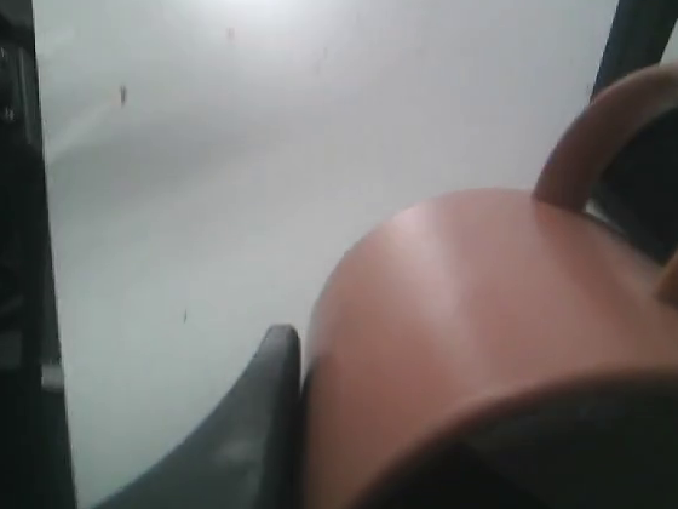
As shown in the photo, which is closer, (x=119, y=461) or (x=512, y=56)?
(x=119, y=461)

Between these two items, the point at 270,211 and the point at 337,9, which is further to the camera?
the point at 337,9

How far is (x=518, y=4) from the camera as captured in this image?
1.446ft

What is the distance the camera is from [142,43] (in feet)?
1.61

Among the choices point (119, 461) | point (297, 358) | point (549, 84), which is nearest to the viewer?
point (297, 358)

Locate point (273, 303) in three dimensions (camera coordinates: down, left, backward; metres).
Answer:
(0.029, 0.039, -0.350)

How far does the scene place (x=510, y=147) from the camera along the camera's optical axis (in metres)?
0.38

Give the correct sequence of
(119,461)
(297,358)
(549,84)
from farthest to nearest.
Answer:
(549,84)
(119,461)
(297,358)

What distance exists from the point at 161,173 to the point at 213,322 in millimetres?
128

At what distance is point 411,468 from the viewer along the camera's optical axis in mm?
73

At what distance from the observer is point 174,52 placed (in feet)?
1.57

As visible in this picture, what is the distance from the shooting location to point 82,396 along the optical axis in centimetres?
34.1

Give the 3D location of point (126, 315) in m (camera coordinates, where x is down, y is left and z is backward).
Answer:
(0.037, 0.129, -0.363)

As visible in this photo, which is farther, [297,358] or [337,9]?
[337,9]

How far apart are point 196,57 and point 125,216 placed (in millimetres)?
154

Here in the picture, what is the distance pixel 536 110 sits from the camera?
0.39 meters

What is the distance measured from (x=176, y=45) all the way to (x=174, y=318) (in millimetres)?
250

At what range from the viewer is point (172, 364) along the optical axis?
343mm

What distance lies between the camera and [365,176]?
38.5cm

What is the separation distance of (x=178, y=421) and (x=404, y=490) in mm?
280

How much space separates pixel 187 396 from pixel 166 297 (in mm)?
65

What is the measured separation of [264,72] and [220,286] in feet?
0.60

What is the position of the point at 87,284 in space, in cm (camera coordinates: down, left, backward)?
(1.9, 15.9, -37.8)
